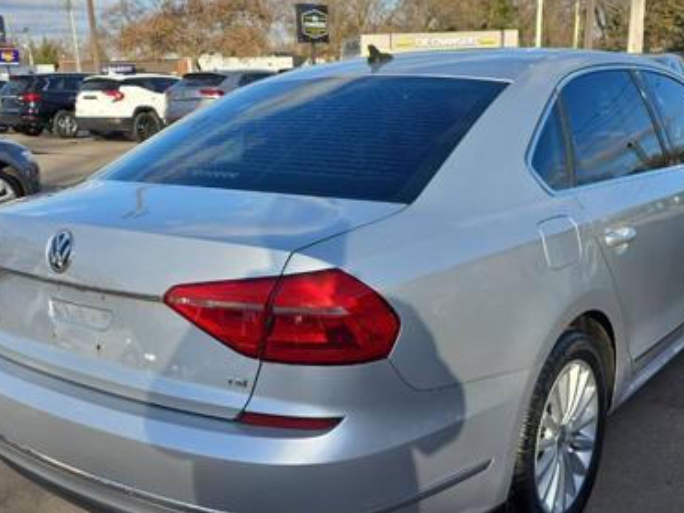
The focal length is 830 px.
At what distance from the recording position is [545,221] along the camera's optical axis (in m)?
2.65

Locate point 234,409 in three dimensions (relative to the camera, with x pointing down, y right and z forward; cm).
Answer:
(38, -27, 204)

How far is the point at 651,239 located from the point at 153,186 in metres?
1.95

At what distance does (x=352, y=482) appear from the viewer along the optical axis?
78.8 inches

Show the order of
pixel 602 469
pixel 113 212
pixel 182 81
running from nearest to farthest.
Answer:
pixel 113 212 → pixel 602 469 → pixel 182 81

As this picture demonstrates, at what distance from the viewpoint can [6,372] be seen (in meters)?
2.55

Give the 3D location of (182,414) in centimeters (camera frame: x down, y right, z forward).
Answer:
(41, -41, 211)

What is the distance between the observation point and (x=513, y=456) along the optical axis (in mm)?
2456

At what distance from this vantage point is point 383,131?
2.79 m

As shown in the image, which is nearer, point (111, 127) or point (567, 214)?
point (567, 214)

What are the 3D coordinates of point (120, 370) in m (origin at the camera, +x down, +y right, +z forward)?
(0.31, -0.60, 2.22)

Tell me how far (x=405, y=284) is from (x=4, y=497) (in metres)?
2.10

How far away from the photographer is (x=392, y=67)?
3398 mm

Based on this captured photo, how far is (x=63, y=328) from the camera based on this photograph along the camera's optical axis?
7.80 feet

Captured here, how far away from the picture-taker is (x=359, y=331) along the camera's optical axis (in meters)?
2.00

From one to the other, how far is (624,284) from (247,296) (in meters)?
1.67

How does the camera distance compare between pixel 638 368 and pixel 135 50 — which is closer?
pixel 638 368

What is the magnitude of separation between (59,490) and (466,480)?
1.20 meters

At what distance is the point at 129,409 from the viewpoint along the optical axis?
220cm

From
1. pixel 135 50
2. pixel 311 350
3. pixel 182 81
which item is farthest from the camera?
pixel 135 50

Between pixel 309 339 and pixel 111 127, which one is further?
pixel 111 127

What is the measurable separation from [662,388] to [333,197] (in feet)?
8.66

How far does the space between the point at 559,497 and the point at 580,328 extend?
60 centimetres
